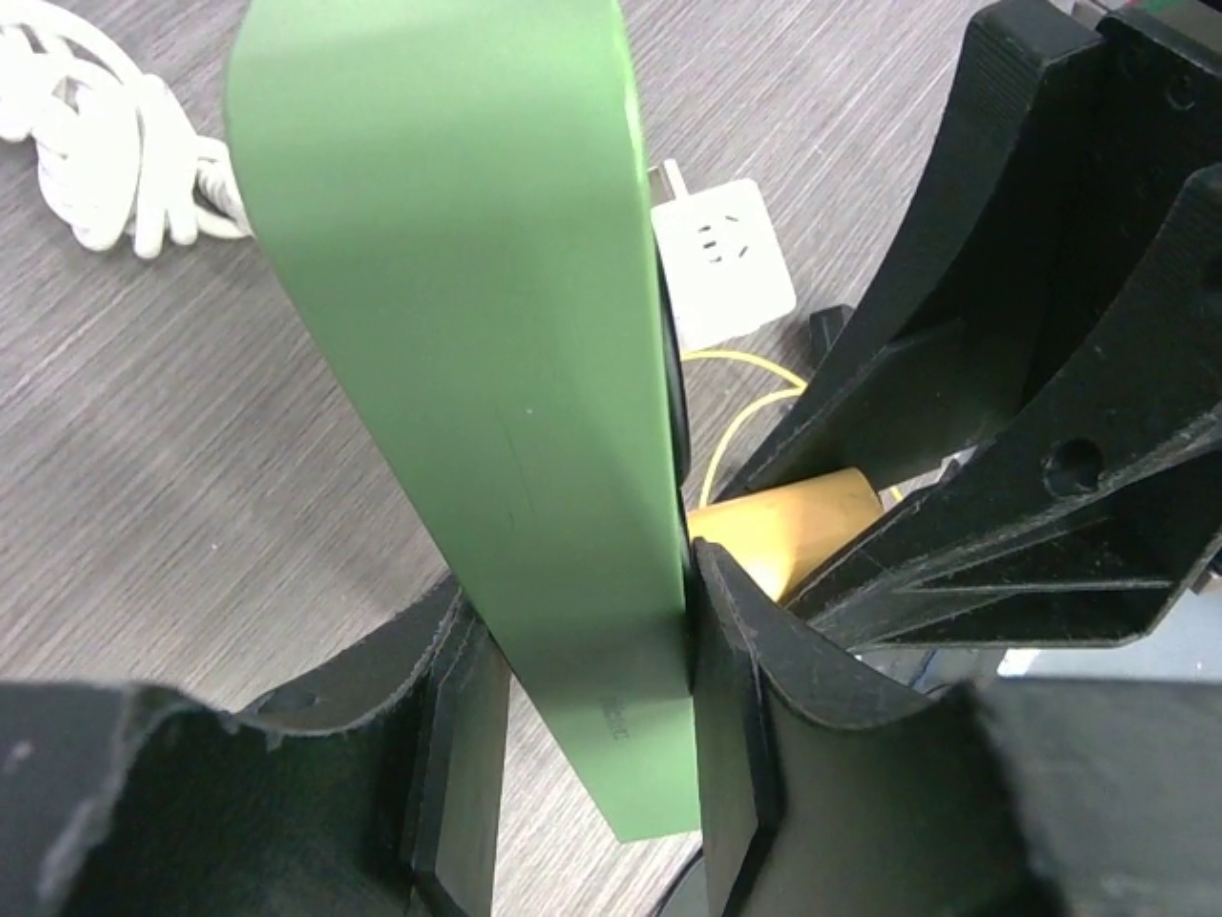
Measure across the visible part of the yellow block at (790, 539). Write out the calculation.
Real size ≈ 2.1 cm
Opposite edges: (777, 487), (801, 580)
Apparent size = √((801 - 777)² + (580 - 487)²) = 96 px
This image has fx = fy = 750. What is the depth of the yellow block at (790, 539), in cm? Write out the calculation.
Distance from the camera = focal length · real size / apparent size = 750 · 2.1 / 96 = 16.4 cm
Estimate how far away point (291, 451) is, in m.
0.280
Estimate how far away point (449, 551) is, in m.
0.099
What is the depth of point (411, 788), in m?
0.070
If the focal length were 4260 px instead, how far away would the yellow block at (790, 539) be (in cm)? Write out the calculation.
Distance from the camera = focal length · real size / apparent size = 4260 · 2.1 / 96 = 93.2 cm
